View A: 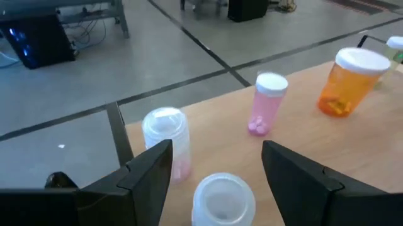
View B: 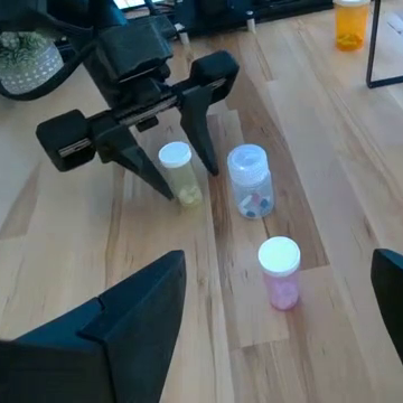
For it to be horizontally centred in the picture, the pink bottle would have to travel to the left.
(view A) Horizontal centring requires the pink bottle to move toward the left.
